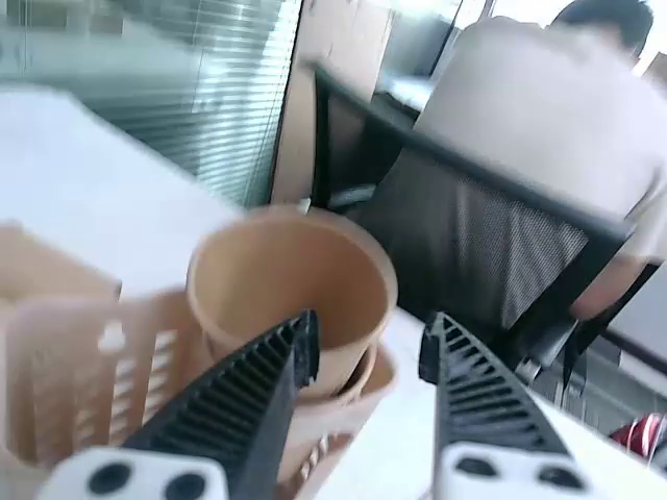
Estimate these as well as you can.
Q: Quick sanity check: the surface at column 540, row 472 more than 20cm out from the camera?
A: no
Q: Compute the depth of the surface at column 65, row 157 in camera coordinates.
A: 52.3cm
Q: How far back from the lens is the surface at column 523, row 197?
A: 56.3cm
Q: ok so the surface at column 485, row 280 and the surface at column 130, row 39, which one is further away from the camera in this shot
A: the surface at column 130, row 39
